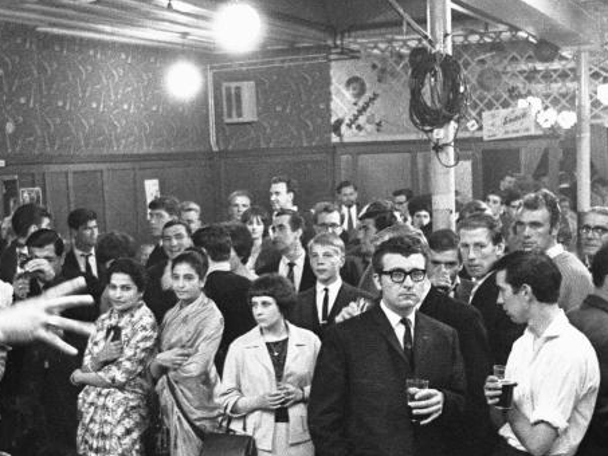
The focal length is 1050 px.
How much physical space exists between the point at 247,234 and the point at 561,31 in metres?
5.86

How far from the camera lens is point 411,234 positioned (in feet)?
15.2

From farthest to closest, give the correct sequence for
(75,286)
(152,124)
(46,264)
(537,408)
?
1. (152,124)
2. (46,264)
3. (537,408)
4. (75,286)

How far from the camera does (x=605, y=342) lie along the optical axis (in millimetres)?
4285

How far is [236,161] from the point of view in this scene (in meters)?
15.4

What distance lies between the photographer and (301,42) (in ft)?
45.5

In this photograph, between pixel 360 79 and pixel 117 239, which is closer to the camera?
pixel 117 239

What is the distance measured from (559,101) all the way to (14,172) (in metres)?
7.16

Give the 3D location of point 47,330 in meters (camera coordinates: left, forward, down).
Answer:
(0.37, 1.47, 0.15)

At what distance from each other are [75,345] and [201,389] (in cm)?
129

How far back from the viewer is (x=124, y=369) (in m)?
5.22

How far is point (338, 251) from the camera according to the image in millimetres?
5808

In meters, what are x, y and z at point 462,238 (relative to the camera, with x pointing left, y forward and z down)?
(-0.87, 5.89, 0.06)

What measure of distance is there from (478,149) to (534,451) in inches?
434

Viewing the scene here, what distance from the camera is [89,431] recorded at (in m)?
5.18

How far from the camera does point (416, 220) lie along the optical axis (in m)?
9.04

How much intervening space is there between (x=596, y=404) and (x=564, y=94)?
10.5 metres

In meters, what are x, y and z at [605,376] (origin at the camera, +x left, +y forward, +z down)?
(-1.19, 4.19, 0.59)

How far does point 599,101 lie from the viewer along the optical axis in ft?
45.8

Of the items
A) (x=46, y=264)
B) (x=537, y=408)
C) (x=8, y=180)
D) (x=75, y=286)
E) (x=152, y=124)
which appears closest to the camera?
(x=75, y=286)

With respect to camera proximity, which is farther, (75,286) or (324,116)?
(324,116)

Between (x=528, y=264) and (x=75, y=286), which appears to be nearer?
(x=75, y=286)

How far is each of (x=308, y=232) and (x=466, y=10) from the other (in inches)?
172
